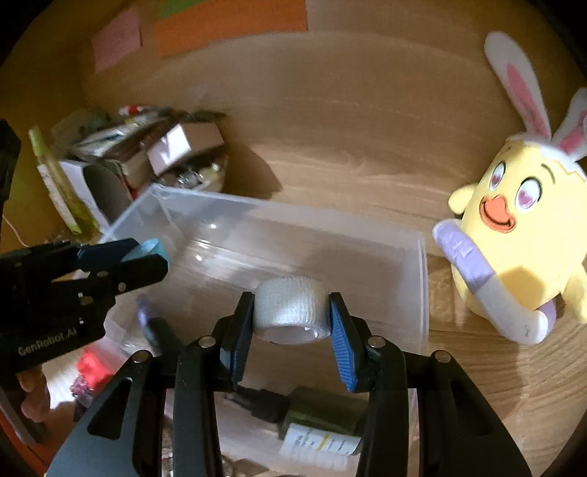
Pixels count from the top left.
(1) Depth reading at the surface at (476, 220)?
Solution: 146mm
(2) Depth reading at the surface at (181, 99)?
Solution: 240mm
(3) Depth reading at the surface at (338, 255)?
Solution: 190mm
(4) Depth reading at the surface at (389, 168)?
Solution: 237mm
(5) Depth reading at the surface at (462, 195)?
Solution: 203mm
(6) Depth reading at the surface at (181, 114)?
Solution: 223mm
